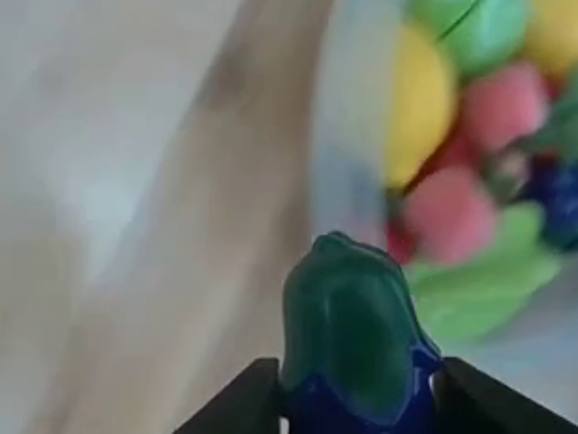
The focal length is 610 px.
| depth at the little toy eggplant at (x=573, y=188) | 21.9 cm. |
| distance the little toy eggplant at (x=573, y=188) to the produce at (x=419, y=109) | 6.9 cm. |
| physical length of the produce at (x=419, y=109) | 4.3 cm. |
